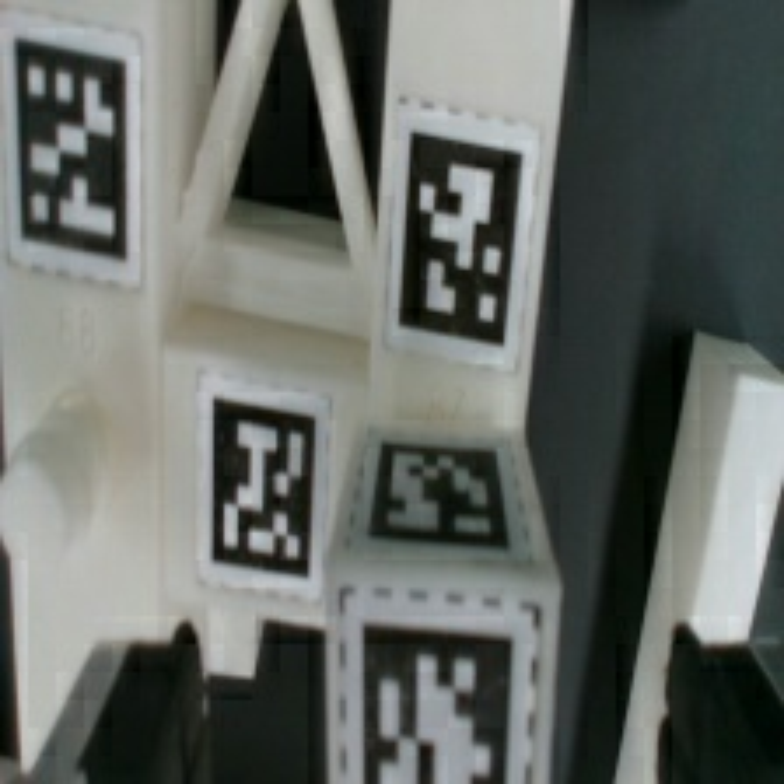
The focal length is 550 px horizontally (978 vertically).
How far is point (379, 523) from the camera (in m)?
0.075
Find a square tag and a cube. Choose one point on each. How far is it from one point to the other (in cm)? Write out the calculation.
Square tag: at (71, 92), depth: about 10.1 cm
Cube: at (446, 582), depth: about 6.9 cm
Gap across the image: about 7.9 cm
Depth gap = 10.1 - 6.9 = 3.2 cm
Total distance = sqrt(gap across the image^2 + depth gap^2) = sqrt(7.9^2 + 3.2^2) = 8.5 cm
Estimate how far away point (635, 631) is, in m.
0.223
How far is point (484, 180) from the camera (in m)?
0.101
